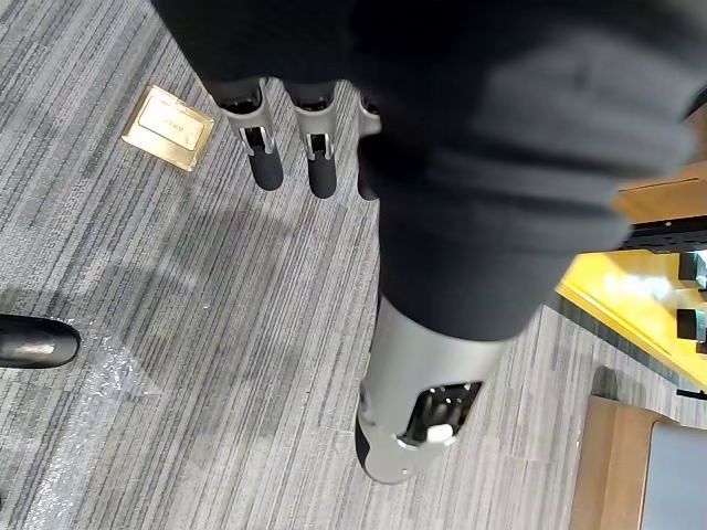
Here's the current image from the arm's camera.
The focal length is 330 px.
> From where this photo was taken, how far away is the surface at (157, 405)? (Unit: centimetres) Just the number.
53.1
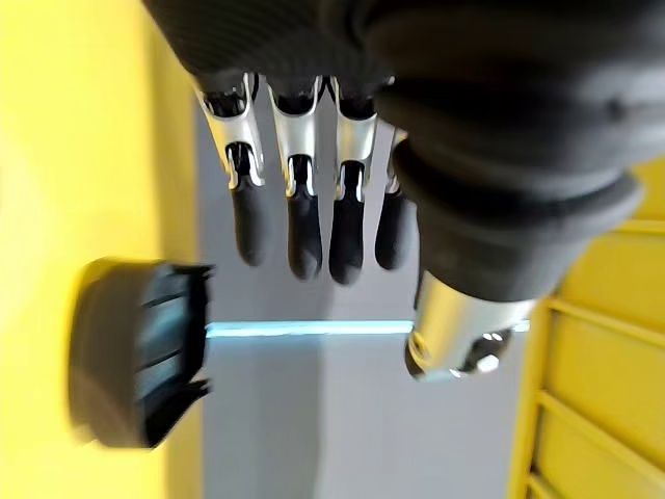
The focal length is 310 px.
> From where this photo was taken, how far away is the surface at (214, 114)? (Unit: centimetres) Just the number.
11.9
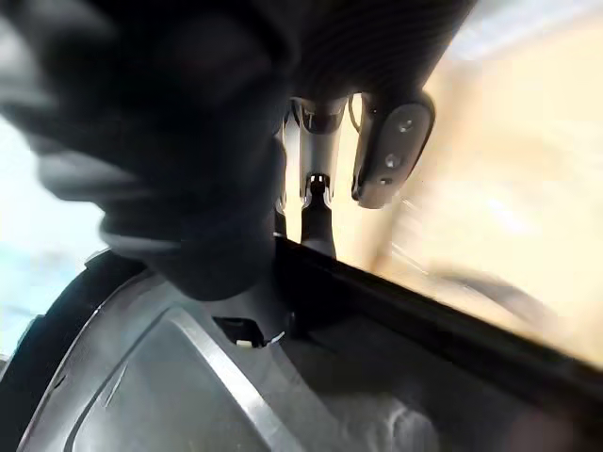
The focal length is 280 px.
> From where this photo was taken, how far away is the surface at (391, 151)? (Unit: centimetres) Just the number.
9.5
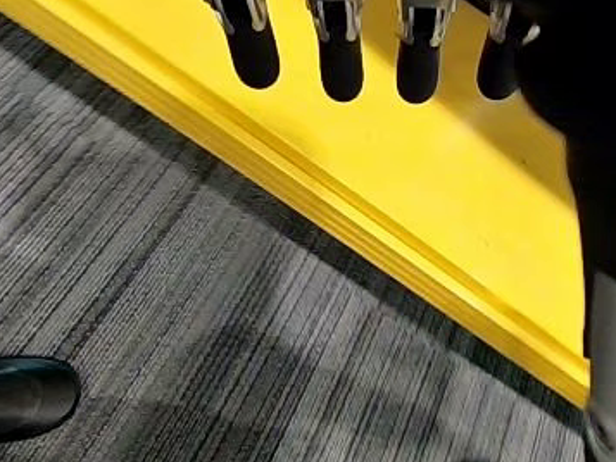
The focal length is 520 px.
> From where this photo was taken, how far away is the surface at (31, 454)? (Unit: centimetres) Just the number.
53.7
